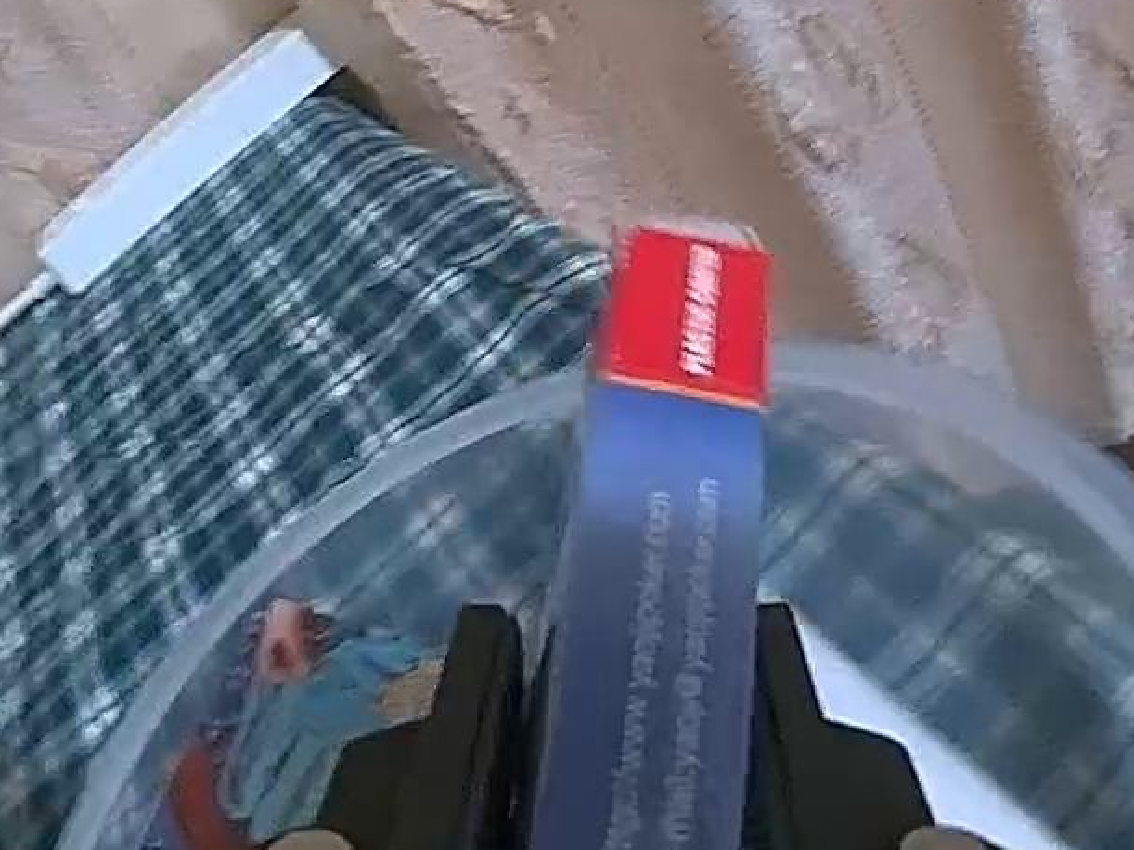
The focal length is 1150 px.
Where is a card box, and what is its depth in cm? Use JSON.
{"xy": [661, 622], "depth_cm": 10.1}
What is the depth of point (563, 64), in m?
0.583
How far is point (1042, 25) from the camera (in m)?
0.668
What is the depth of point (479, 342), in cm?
31.1
